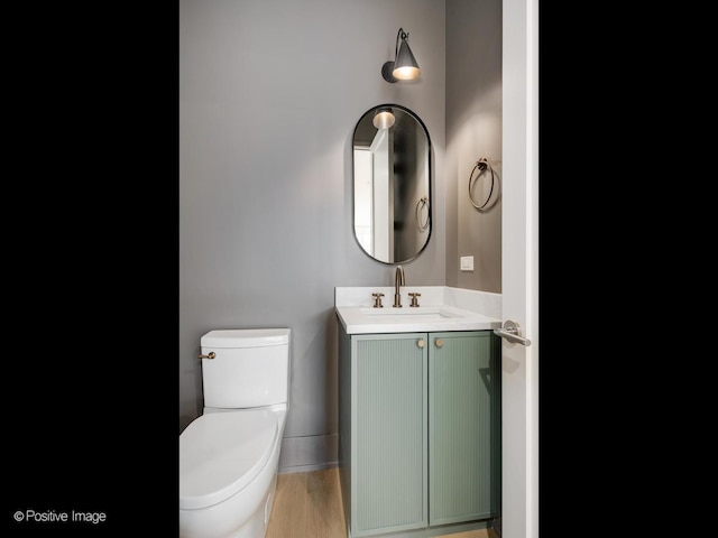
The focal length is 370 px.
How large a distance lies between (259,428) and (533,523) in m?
0.87

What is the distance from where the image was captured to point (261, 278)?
172 centimetres

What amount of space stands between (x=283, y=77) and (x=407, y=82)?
2.01 feet

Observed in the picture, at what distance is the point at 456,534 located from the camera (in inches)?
51.8

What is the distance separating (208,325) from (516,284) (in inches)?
52.3

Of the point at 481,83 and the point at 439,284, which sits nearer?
the point at 481,83

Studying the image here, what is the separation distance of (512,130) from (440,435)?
39.4 inches

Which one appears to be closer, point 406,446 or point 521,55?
point 521,55

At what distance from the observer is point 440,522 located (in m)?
1.26

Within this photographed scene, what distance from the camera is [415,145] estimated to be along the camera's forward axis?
185 cm

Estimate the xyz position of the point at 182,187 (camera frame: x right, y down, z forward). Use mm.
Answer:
(-811, -373, 1681)

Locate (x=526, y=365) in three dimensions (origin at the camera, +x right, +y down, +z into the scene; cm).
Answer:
(45, 26, 98)

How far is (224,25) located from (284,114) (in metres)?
0.48

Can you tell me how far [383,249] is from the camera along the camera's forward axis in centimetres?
181

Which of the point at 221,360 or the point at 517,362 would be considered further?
the point at 221,360

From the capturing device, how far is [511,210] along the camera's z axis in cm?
103

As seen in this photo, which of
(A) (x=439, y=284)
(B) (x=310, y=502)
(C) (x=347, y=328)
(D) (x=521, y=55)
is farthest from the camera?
(A) (x=439, y=284)

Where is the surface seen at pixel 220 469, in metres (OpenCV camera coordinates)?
(-0.39, 0.56, 1.02)

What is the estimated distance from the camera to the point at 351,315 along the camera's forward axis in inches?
58.1

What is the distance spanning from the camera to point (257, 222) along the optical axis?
1714 mm

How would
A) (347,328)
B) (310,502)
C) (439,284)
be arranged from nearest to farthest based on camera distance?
(347,328), (310,502), (439,284)

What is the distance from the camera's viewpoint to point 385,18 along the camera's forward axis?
1806 millimetres

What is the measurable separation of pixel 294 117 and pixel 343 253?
2.27 ft
